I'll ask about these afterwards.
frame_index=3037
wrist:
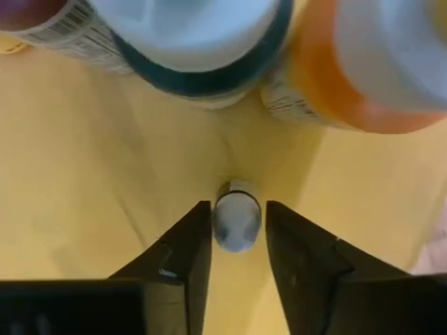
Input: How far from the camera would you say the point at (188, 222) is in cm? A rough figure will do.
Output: From where the picture was taken, the point at (188, 222) is about 9 cm away.
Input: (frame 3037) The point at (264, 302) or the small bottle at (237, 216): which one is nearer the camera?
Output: Comparing the point at (264, 302) with the small bottle at (237, 216), the nearer to the camera is the small bottle at (237, 216).
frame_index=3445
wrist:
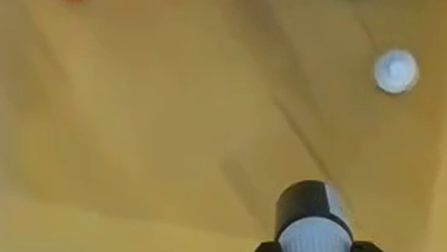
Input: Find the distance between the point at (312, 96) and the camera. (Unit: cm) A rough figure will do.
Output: The distance between the camera and the point at (312, 96) comes out to 25 cm.
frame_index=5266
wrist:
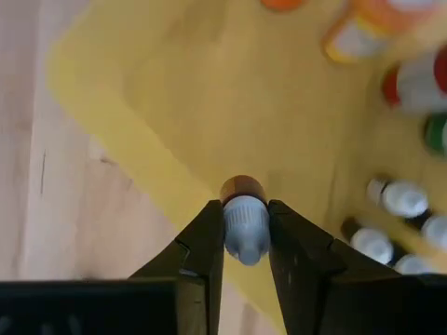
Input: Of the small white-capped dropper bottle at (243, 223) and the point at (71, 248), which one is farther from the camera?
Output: Ranking the point at (71, 248) and the small white-capped dropper bottle at (243, 223) by depth, the farther comes out as the point at (71, 248).
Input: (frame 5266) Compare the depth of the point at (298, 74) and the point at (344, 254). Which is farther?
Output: Of the point at (298, 74) and the point at (344, 254), the one sitting further away is the point at (298, 74).
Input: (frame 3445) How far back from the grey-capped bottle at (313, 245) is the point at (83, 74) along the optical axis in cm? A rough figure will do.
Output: Along the optical axis, the point at (83, 74) lies beyond the grey-capped bottle at (313, 245) by 19 cm.
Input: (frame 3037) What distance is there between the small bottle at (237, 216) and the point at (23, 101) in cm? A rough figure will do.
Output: The distance of the small bottle at (237, 216) from the point at (23, 101) is about 11 cm.
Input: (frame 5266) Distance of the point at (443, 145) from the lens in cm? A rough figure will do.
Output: The point at (443, 145) is at a depth of 18 cm.
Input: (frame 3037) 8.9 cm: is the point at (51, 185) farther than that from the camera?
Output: yep
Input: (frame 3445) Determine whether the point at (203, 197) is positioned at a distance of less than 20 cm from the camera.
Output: nope
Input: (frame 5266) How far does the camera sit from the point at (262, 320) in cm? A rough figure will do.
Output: The point at (262, 320) is at a depth of 22 cm.
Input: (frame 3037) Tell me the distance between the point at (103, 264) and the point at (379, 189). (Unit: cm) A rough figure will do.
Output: The actual distance between the point at (103, 264) and the point at (379, 189) is close to 13 cm.
